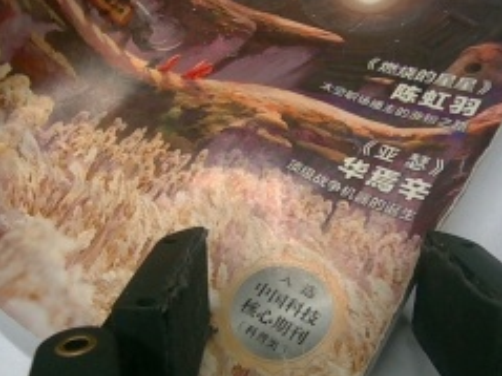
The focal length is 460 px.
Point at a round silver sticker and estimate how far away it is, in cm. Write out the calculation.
Position in the image: (282, 305)
Opposite edges: (232, 312), (332, 312)
Apparent span = 332 − 232 = 100 px
True span ≈ 2.3 cm
Depth = focal length × true span ÷ apparent span = 460 × 2.3 ÷ 100 = 10.6 cm
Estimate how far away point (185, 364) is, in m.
0.075
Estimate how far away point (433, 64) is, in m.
0.139
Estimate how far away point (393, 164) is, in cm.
12.1
